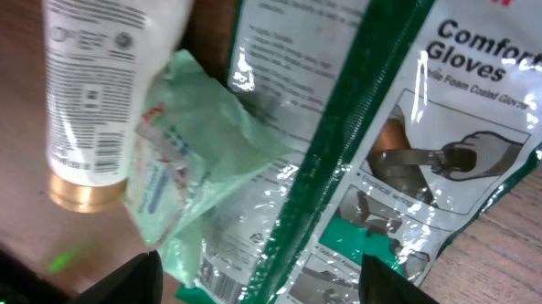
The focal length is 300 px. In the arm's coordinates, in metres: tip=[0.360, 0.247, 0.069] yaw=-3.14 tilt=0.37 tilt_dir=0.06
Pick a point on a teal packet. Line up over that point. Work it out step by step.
Teal packet: pixel (206, 147)
Where the gripper would land: (300, 182)
Error right in the picture: about -0.039 m
Error up in the picture: about 0.021 m
Picture right, in the arm's axes = (cos(yaw), sin(yaw)) = (cos(-3.14), sin(-3.14)) = (-1.000, -0.002)
Picture up, in the arm's axes = (-sin(yaw), cos(yaw)) = (0.002, -1.000)
Move = error right * picture right + error up * picture up = -0.039 * (-1.000, -0.002) + 0.021 * (0.002, -1.000) = (0.039, -0.021) m
Target = tip + move = (0.360, 0.247) + (0.039, -0.021) = (0.399, 0.226) m
Length of the move = sqrt(0.039^2 + (-0.021)^2) = 0.044 m
Lined up before the move (within 0.02 m)? 0.044 >= 0.02, so no
